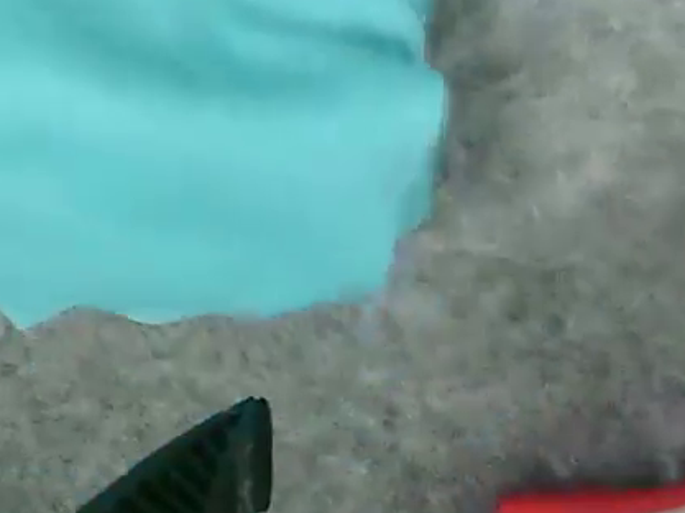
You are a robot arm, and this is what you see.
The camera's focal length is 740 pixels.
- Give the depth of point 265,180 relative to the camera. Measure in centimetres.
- Looks like 16.2cm.
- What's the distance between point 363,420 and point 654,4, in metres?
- Looks like 0.121m.
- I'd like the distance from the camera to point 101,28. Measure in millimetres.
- Maybe 154mm.
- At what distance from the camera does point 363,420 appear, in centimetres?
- Somewhere near 20.0cm.
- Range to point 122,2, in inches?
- I'd estimate 6.1in.
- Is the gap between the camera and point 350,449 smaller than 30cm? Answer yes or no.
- yes
